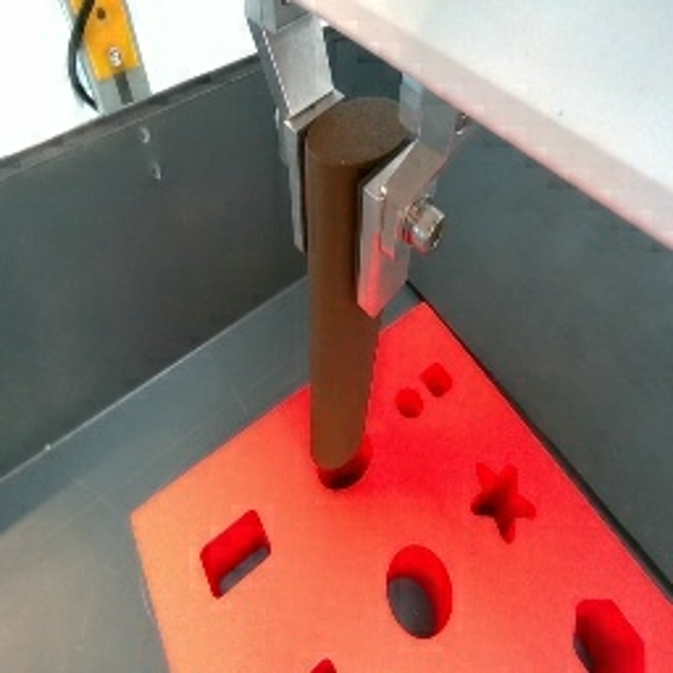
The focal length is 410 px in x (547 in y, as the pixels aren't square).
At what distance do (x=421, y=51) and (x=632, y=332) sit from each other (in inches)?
11.02

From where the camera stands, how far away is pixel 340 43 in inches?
12.88

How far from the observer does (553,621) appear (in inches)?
8.28

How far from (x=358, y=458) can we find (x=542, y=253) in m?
0.186

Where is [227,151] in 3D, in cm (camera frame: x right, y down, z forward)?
(-7.7, -10.6, 31.1)

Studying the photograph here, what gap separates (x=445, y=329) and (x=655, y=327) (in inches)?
5.33

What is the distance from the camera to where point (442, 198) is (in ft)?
1.214

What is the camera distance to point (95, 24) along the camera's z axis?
0.902 feet

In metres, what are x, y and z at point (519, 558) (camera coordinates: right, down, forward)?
(0.105, 0.092, 0.225)

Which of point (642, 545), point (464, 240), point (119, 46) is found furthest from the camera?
point (464, 240)

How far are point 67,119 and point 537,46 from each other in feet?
1.188

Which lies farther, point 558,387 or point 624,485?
point 558,387

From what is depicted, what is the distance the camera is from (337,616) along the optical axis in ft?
0.696

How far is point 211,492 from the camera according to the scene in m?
0.244

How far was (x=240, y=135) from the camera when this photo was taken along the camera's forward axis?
12.29 inches

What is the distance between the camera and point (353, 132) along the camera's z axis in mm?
118

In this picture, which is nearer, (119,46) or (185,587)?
(185,587)

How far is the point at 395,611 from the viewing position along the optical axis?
0.246 metres

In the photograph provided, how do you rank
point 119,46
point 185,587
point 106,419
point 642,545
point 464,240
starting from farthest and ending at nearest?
1. point 464,240
2. point 106,419
3. point 119,46
4. point 642,545
5. point 185,587

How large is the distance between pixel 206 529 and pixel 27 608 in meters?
0.133

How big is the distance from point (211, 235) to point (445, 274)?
0.664 feet

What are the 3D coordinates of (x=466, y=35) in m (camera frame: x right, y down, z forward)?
(0.024, -0.039, 0.069)

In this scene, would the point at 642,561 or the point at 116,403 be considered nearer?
the point at 642,561
